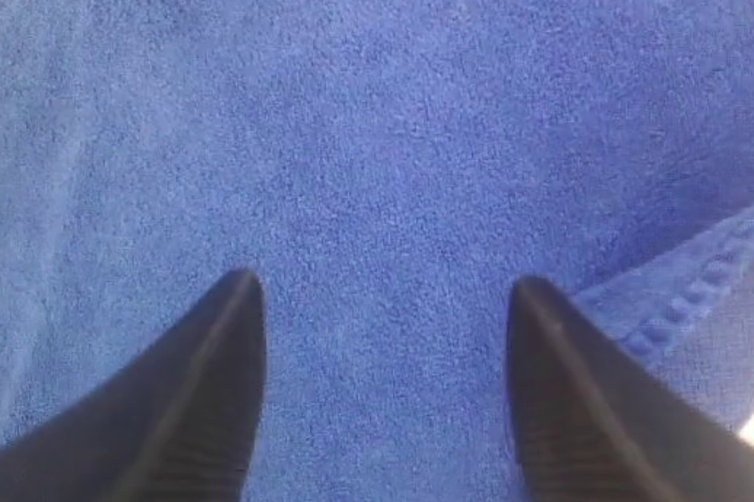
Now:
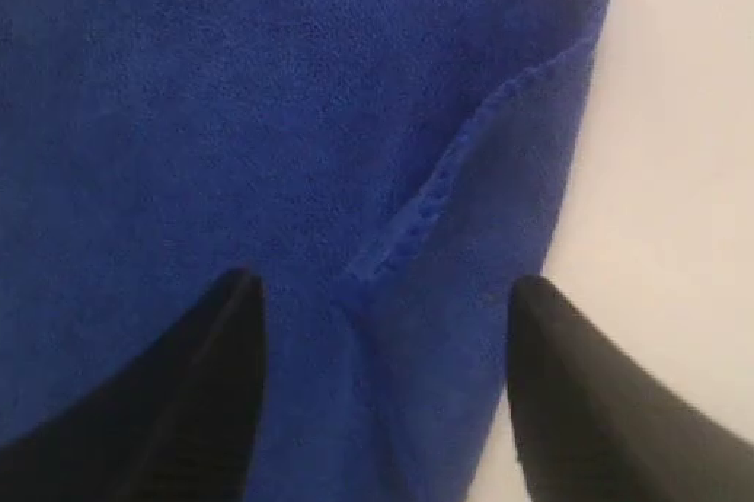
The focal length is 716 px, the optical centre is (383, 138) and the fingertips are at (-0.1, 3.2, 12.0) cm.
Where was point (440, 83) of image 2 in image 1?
[717, 132]
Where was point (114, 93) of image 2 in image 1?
[310, 35]
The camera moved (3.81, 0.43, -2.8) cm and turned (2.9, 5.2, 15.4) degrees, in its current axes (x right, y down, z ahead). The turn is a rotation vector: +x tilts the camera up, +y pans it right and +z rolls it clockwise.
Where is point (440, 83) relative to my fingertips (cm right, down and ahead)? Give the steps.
Same point in image 1: (717, 132)
Lens distortion: small
Corrected for the turn = (717, 132) rotated by (-2.9, -5.2, -15.4) degrees = (633, 91)
Disparity in x = 633 − 440 = 193 px
Pixels from centre = 633 − 383 = 250 px
Depth = (focal length × move right − pixels from centre × move ahead) / disparity = (716 × 3.81 − 250 × (-2.8)) / 193 = (2727.96 − (-700)) / 193 = 3427.96 / 193 = 17.8 cm
Right of the camera = (x − centre x) × depth / focal length = (440 − 383) × 17.8 / 716 = 1.4 cm
Down from the camera = (y − centre y) × depth / focal length = (83 − 138) × 17.8 / 716 = -1.4 cm
Offset = (right, down, depth) − fingertips = (1.4, -1.4, 17.8) − (-0.1, 3.2, 12.0) = (1.5, -4.6, 5.8) cm
Between the fingers? no
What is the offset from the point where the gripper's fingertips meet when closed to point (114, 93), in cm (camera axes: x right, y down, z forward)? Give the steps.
Same point in image 1: (310, 35)
Lens distortion: small
Corrected for the turn = (310, 35) rotated by (-2.9, -5.2, -15.4) degrees = (225, 102)
Disparity in x = 225 − 114 = 111 px
Pixels from centre = 225 − 383 = -158 px
Depth = (focal length × move right − pixels from centre × move ahead) / disparity = (716 × 3.81 − (-158) × (-2.8)) / 111 = (2727.96 − 442.4) / 111 = 2285.56 / 111 = 20.6 cm
Right of the camera = (x − centre x) × depth / focal length = (114 − 383) × 20.6 / 716 = -7.7 cm
Down from the camera = (y − centre y) × depth / focal length = (93 − 138) × 20.6 / 716 = -1.3 cm
Offset = (right, down, depth) − fingertips = (-7.7, -1.3, 20.6) − (-0.1, 3.2, 12.0) = (-7.6, -4.5, 8.6) cm
Between the fingers? no
